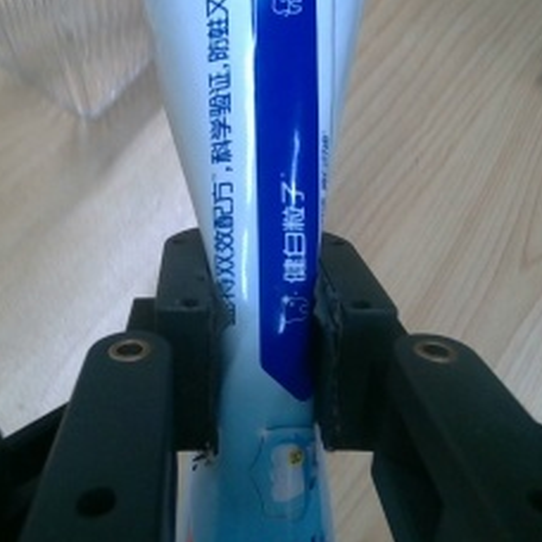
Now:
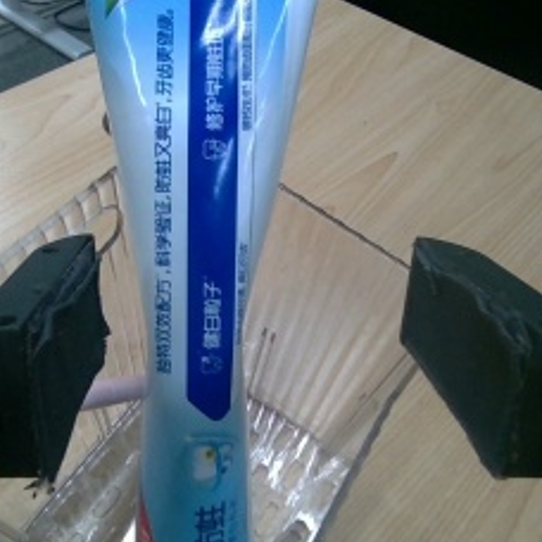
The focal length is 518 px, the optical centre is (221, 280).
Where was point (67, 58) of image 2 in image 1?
out of view
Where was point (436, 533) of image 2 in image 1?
hidden
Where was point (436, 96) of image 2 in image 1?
out of view
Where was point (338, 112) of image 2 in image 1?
out of view
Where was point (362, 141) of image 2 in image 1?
out of view
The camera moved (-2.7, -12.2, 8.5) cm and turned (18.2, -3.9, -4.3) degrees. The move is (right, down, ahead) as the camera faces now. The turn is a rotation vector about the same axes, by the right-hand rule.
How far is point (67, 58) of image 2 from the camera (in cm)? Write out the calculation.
Match in image 1: out of view, so can't triangulate
Depth ≈ 141.7 cm
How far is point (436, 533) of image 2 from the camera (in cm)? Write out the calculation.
Match in image 1: hidden, so can't triangulate
Depth ≈ 19.4 cm
